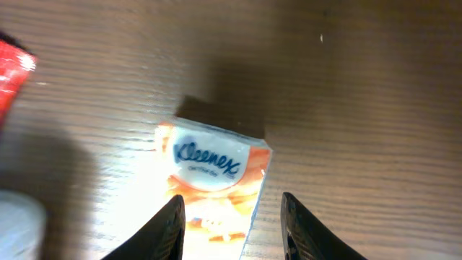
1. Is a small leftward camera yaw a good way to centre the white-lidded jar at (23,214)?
yes
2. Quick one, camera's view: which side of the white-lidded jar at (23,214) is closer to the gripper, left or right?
right
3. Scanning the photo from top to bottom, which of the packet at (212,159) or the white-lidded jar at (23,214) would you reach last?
the white-lidded jar
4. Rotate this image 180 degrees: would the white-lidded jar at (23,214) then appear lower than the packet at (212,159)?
no
